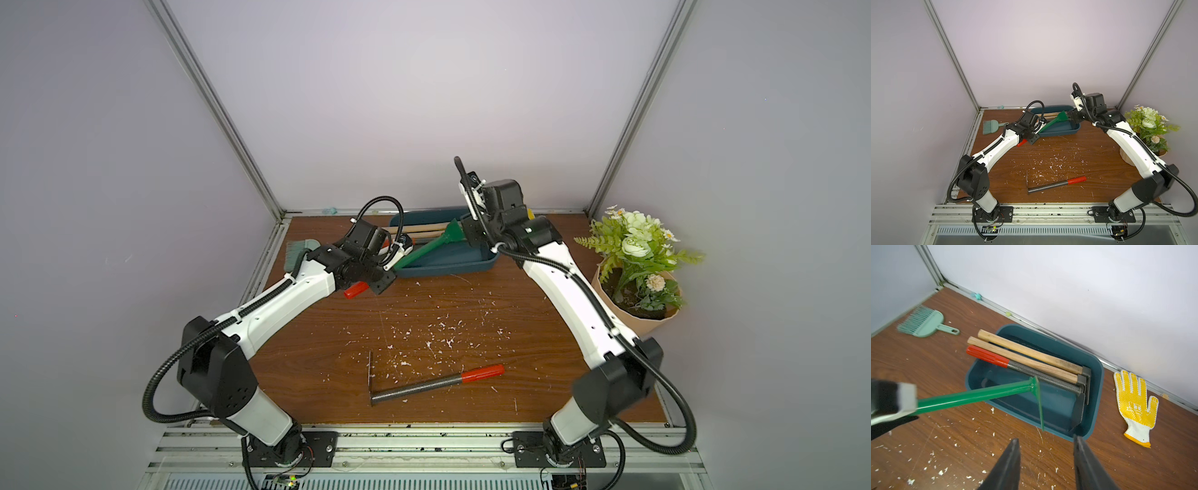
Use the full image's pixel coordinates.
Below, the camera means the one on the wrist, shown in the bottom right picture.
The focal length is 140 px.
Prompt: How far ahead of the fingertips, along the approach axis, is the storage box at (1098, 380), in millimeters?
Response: Still 288 millimeters.

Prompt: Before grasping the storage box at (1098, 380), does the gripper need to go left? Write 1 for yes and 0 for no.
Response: 0

